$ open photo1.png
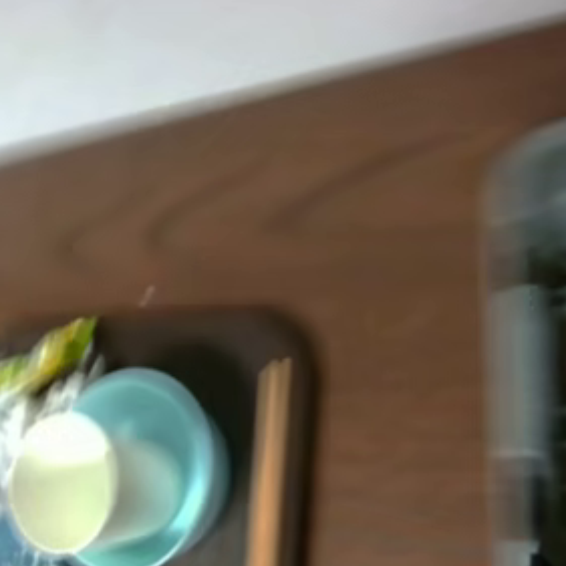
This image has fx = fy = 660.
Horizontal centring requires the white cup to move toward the right.
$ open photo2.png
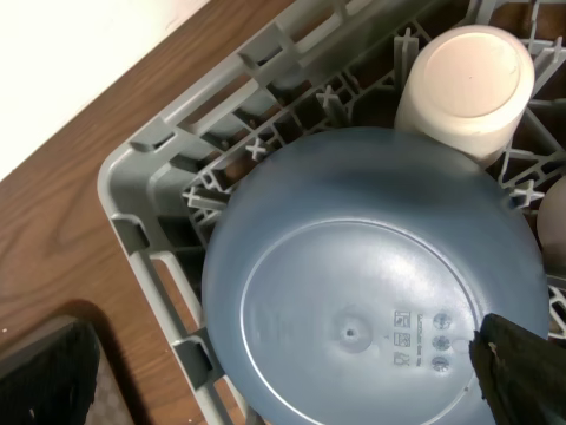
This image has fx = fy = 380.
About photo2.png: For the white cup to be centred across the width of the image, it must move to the left.
